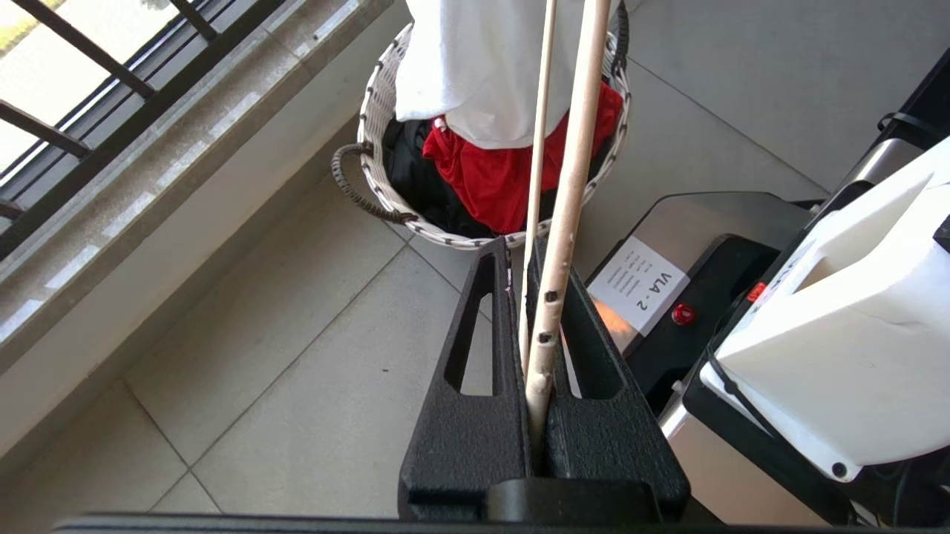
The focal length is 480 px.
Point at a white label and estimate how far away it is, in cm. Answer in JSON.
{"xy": [646, 285], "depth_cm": 67.7}
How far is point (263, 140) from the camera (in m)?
0.864
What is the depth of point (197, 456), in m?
0.964
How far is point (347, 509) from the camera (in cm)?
90.0
